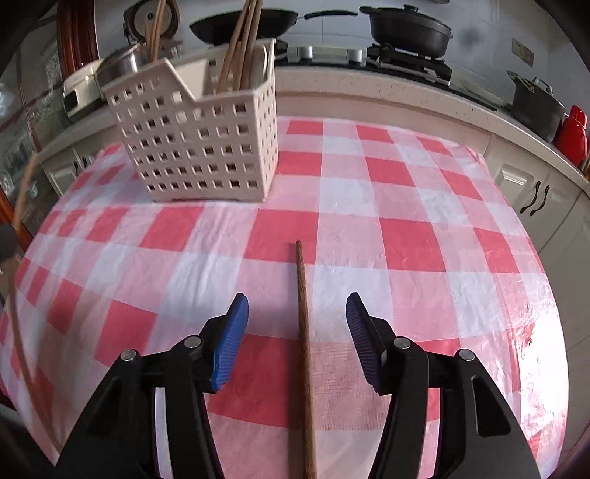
Query: Camera distance of the surface at 427,165? Roughly is fine. Write numbers in words.
Result: twenty-seven centimetres
Query: Can you tell how far the darker chopstick at 304,332 is from the camera? Roughly is fine. Write numbers in words.
Result: fourteen centimetres
Query: What is the depth value of the surface at 385,112? Roughly is fine. Write numbers in words.
Result: thirty-three centimetres
Query: Does the camera see the surface at 455,144 from a shorter distance than the surface at 274,95? True or false?
Result: false
Query: Depth ordering question: the surface at 166,324 in front of the surface at 464,95 relative to the camera? True or false?
Result: true
Query: Is the separation between the surface at 377,382 and the camera under 10 centimetres? True or false?
Result: true
